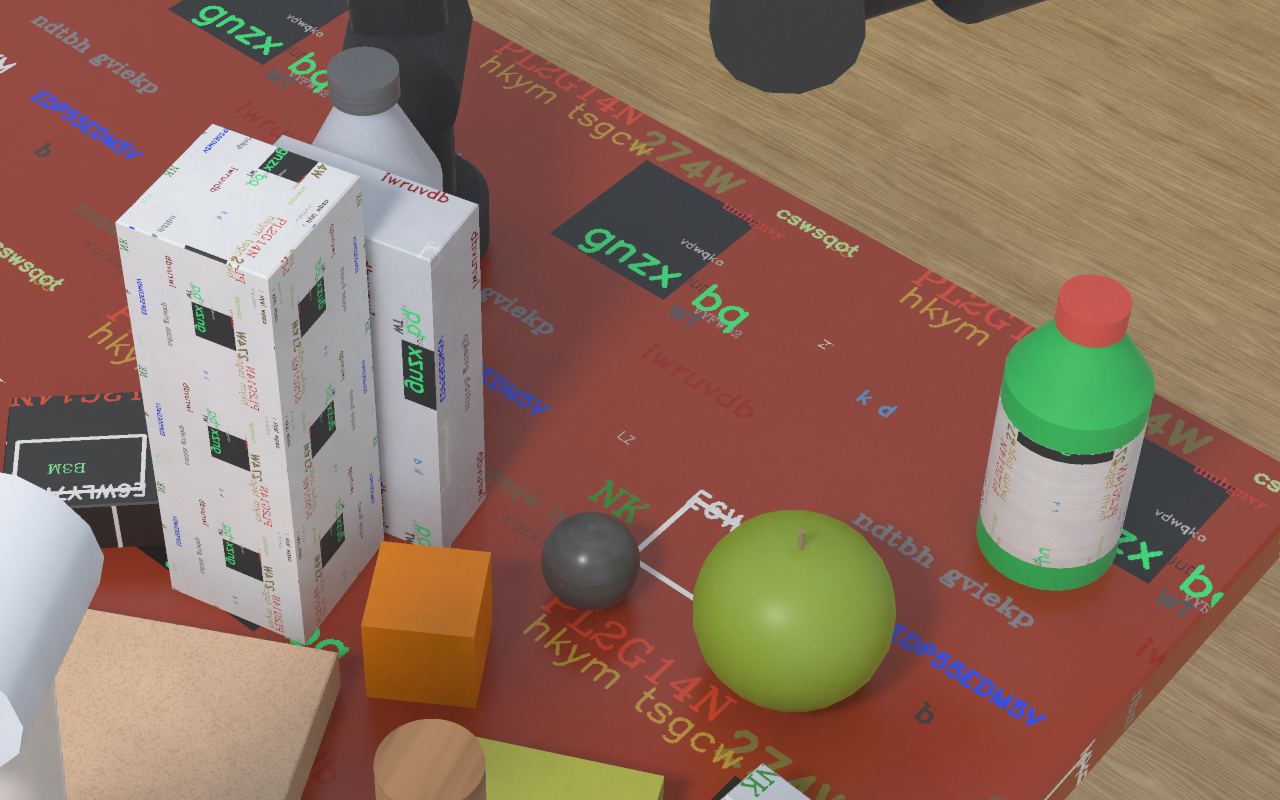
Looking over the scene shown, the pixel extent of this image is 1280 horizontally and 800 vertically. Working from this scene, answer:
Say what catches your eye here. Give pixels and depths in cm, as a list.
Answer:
- block [427, 624]: 106.3 cm
- bottle [1066, 441]: 108.0 cm

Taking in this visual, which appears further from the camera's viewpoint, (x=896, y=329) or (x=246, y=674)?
(x=896, y=329)

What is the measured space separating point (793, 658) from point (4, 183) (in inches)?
20.34

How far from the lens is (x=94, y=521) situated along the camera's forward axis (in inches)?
44.66

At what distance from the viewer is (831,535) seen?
106.3 cm

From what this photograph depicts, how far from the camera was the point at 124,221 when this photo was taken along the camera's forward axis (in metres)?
0.98

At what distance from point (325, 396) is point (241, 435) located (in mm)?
37

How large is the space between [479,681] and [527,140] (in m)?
0.36

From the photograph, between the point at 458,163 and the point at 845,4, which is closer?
the point at 845,4

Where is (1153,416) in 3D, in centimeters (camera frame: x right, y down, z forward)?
(24.1, 0.8, 122.3)

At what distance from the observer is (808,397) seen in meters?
1.23

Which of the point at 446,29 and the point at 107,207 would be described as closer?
the point at 446,29

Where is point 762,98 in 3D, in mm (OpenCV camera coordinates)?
(132, -325, 2811)

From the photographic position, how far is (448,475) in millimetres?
1122

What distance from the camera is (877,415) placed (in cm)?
121.8

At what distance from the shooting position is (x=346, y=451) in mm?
1082

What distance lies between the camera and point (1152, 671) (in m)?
1.12

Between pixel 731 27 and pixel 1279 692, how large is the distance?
4.724 ft
